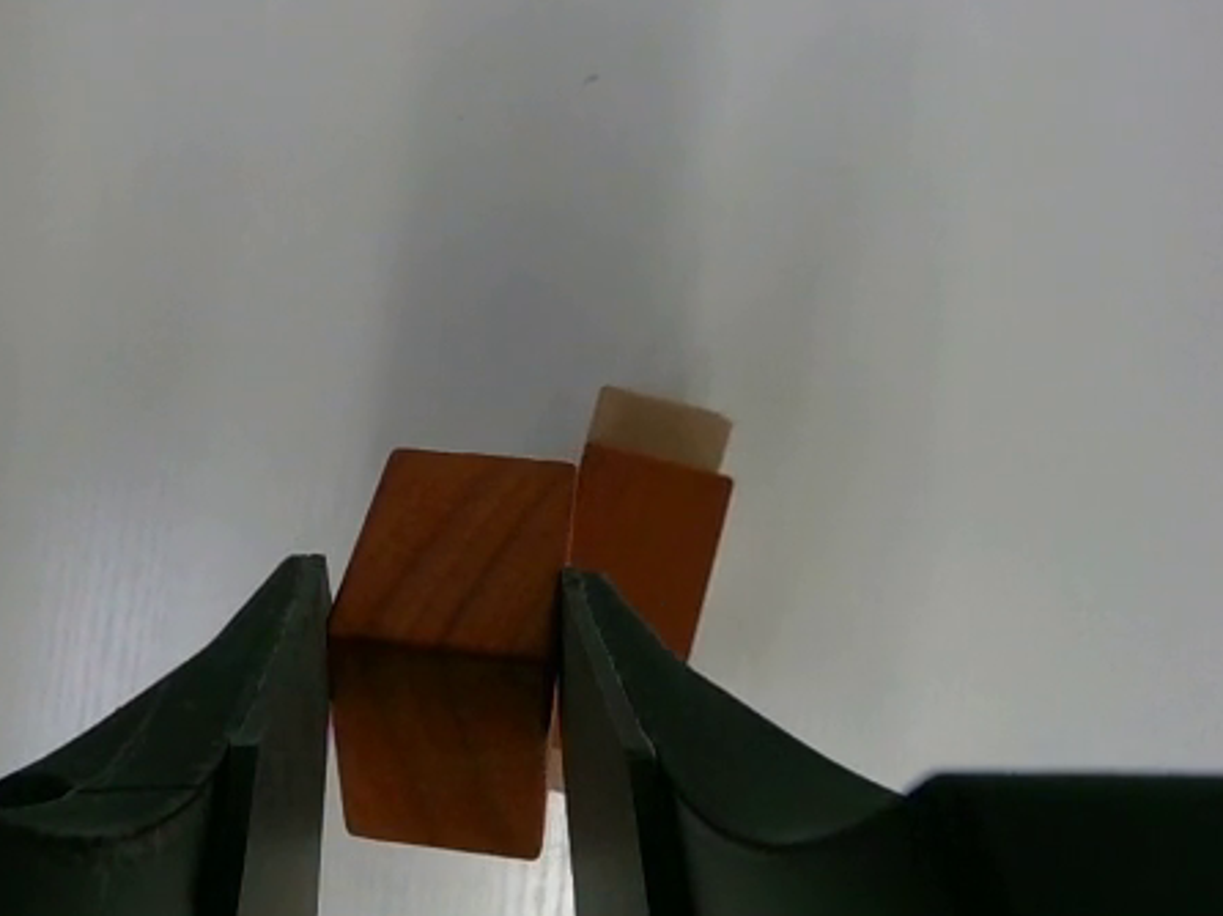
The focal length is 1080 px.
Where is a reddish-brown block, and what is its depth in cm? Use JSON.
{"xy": [445, 615], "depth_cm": 13.6}
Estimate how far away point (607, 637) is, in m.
0.115
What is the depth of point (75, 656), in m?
0.341
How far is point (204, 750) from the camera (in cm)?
8.5
